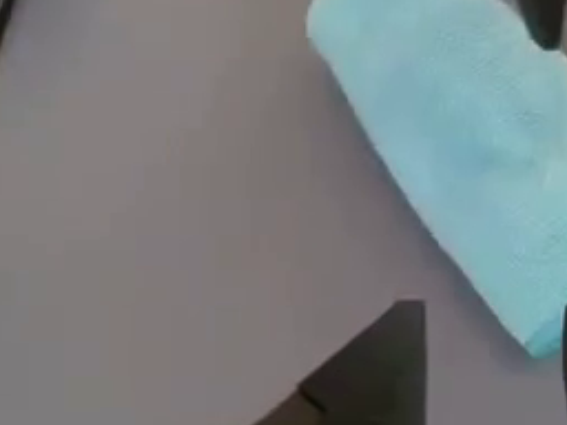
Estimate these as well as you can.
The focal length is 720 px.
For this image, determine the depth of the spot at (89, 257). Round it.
I'd estimate 32 cm.
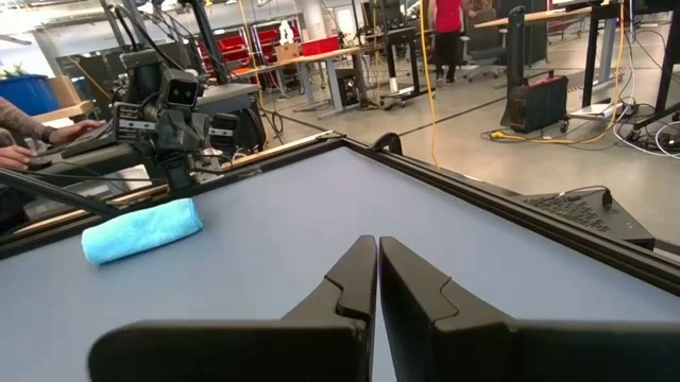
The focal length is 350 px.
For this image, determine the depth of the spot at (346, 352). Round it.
I'd estimate 3 cm.
